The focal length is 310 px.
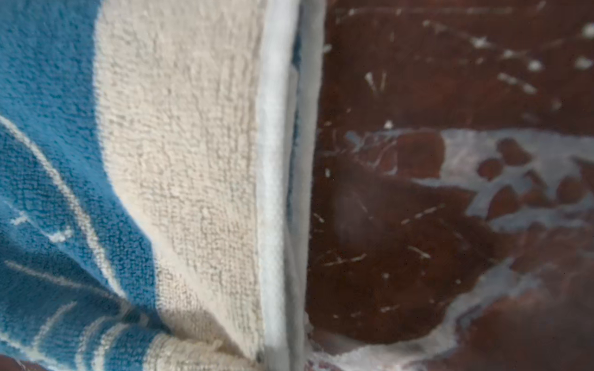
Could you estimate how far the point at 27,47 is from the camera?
81mm

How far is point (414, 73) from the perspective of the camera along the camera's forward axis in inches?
3.23

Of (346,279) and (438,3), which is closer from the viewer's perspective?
(438,3)

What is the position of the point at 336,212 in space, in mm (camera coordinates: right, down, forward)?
(11, 8, 97)

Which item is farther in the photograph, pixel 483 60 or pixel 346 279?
pixel 346 279

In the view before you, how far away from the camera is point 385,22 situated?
3.20 inches

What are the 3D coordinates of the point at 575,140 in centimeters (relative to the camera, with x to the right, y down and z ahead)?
(5.8, -0.8, 7.6)

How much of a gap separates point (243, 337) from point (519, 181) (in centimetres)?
8.1

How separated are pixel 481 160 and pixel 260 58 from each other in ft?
0.187

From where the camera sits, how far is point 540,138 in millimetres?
78

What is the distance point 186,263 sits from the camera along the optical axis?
9.0cm

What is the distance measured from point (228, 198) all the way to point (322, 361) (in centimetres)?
7.1

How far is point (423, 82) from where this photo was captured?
8.2 centimetres

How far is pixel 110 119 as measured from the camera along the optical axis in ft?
0.258

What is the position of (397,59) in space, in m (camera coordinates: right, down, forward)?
(0.023, -0.028, 0.083)

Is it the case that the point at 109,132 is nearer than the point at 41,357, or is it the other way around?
the point at 109,132

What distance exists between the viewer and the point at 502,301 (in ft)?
0.289

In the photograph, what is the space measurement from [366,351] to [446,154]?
0.064 meters

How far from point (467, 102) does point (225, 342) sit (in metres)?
0.093

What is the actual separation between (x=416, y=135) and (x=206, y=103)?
0.053m

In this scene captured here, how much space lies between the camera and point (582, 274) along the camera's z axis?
81mm
